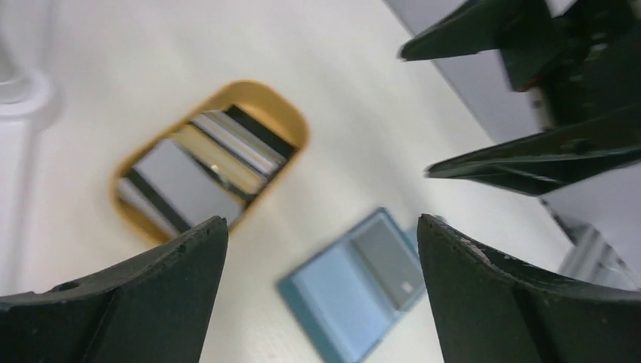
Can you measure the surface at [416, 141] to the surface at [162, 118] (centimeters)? I get 32.5 centimeters.
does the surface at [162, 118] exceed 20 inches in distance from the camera no
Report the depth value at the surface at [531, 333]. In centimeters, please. Close to 6.8 centimeters.
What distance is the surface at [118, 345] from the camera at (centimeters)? Its depth is about 7.0 centimeters.
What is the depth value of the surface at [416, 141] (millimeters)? The depth is 465 millimeters.
